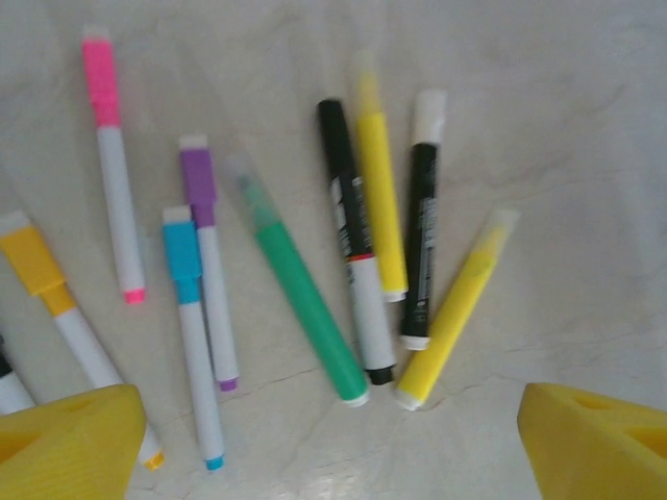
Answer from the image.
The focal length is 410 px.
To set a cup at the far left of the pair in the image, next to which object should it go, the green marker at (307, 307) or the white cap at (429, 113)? The green marker
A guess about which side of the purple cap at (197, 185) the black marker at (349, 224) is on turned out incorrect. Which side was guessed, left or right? Left
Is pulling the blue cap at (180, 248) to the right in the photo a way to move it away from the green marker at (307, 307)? No
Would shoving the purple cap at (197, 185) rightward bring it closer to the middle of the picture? Yes
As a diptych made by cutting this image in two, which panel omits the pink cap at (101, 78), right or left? Right
